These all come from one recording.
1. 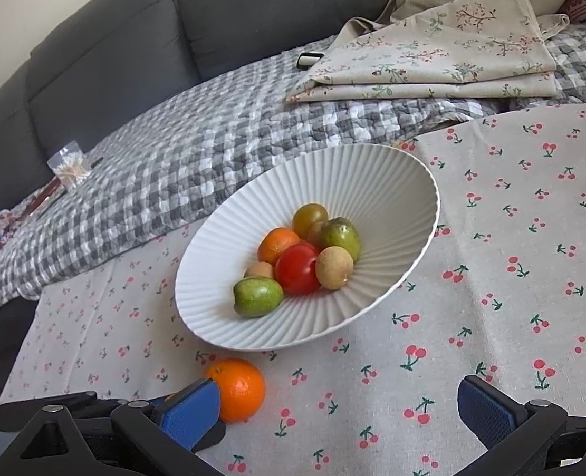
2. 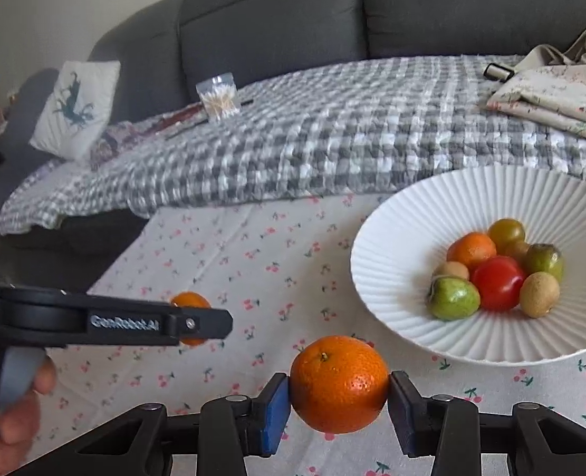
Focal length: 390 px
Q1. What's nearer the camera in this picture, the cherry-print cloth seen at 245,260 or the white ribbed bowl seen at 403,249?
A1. white ribbed bowl

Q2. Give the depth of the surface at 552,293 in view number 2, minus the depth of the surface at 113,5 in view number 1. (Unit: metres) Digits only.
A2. -0.665

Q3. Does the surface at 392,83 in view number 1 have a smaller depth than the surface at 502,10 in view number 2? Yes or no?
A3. Yes.

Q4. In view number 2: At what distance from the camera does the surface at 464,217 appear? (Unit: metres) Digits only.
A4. 0.309

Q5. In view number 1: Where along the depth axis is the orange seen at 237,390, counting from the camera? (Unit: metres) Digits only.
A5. 0.223

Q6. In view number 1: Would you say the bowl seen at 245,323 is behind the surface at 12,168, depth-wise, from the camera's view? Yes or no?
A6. No.

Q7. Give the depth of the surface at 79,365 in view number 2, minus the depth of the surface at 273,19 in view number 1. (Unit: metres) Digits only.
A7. -0.409

